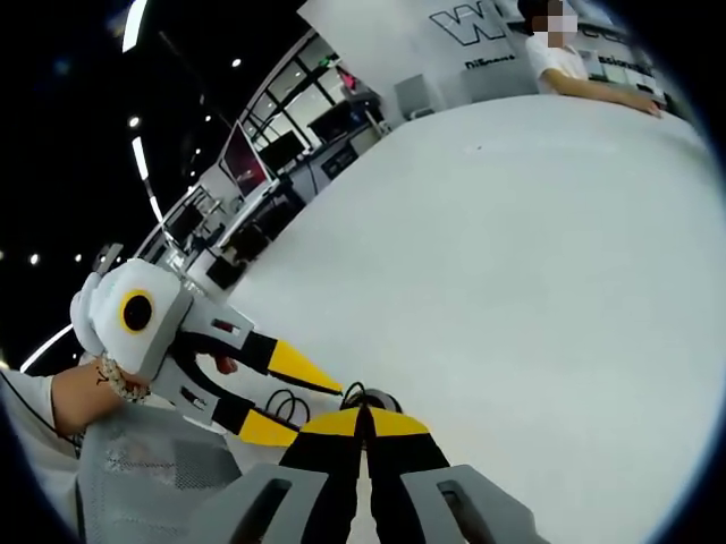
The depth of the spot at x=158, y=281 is 4 in.
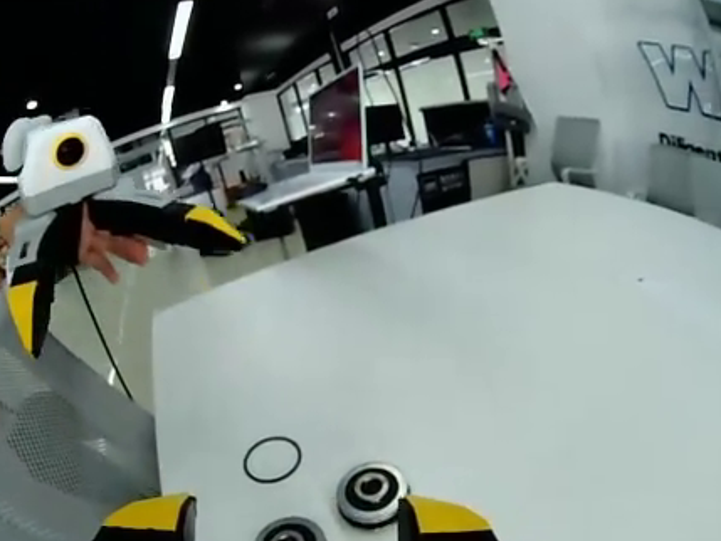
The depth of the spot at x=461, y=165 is 88 in.
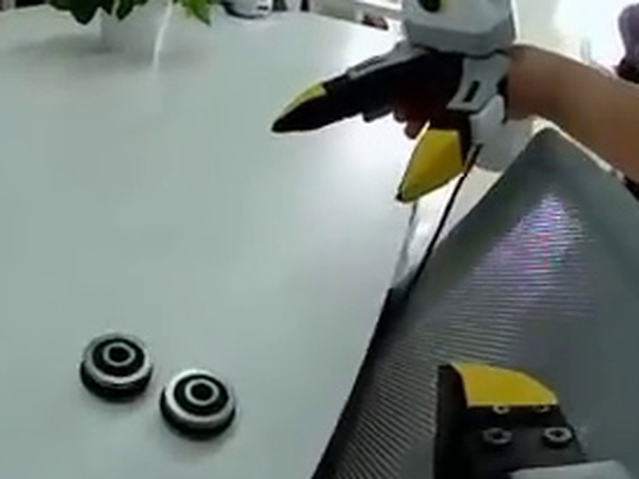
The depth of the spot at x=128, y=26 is 33 in.
